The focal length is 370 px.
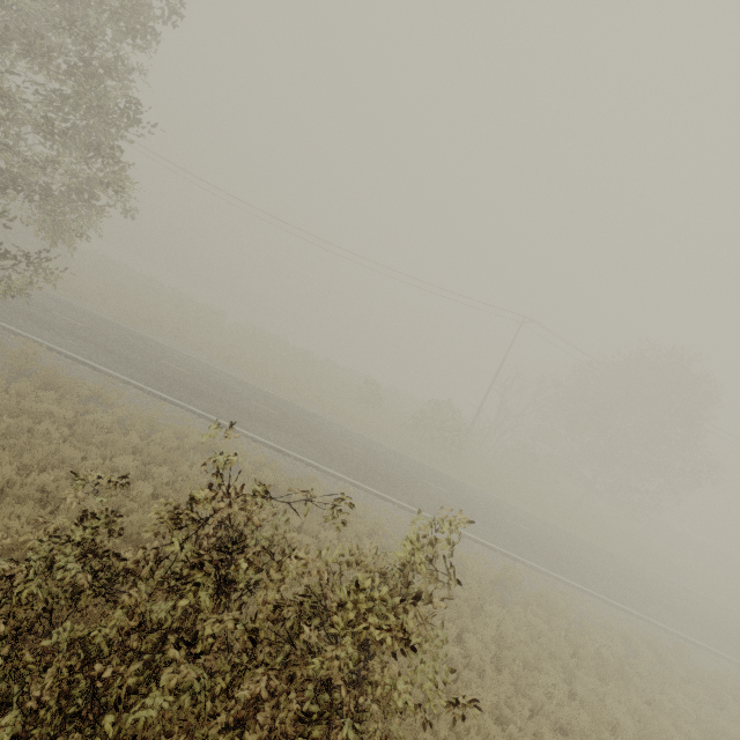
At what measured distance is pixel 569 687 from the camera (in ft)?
32.7

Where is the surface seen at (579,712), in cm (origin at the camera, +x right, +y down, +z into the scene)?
(529, 864, 933)

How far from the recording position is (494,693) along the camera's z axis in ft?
28.2

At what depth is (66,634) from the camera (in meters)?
3.88

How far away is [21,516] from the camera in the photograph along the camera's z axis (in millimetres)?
7434

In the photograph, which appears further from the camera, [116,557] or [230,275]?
[230,275]

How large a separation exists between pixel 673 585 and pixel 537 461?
1131 cm

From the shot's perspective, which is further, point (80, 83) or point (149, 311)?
point (149, 311)

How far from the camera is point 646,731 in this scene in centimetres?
948

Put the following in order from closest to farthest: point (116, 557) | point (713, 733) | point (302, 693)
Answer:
point (302, 693)
point (116, 557)
point (713, 733)

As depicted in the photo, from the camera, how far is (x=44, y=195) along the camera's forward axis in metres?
11.5

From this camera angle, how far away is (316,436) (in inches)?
743

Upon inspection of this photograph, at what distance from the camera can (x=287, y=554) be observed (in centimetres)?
498

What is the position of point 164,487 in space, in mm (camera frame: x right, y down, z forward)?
(-5777, 3303, 10414)

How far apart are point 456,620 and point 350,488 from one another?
21.2 ft

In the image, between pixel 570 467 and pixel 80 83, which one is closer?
pixel 80 83

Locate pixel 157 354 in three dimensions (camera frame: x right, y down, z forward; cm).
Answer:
(-1138, -84, 1984)

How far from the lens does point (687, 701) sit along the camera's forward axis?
11.5 meters

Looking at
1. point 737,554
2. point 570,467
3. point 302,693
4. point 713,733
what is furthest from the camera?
point 737,554

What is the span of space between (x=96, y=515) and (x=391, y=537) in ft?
34.9
